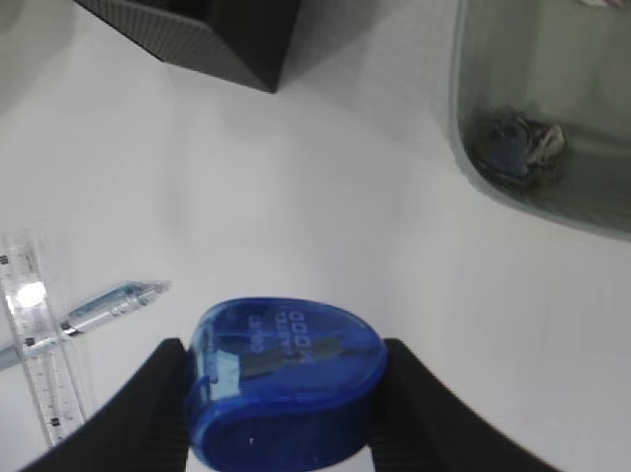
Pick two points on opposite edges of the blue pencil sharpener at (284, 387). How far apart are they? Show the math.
True span ≈ 3.3 cm
Endpoints: (193, 384), (372, 391)
Apparent span = √((372 − 193)² + (391 − 384)²) = 179 px
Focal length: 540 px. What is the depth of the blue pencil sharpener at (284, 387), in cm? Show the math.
Distance = focal length × true span / apparent span = 540 × 3.3 / 179 = 10.0 cm
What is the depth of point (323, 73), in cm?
29.1
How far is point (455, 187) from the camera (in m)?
0.28
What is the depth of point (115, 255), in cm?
31.9
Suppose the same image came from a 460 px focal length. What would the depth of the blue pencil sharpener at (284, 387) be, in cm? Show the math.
Distance = focal length × true span / apparent span = 460 × 3.3 / 179 = 8.5 cm
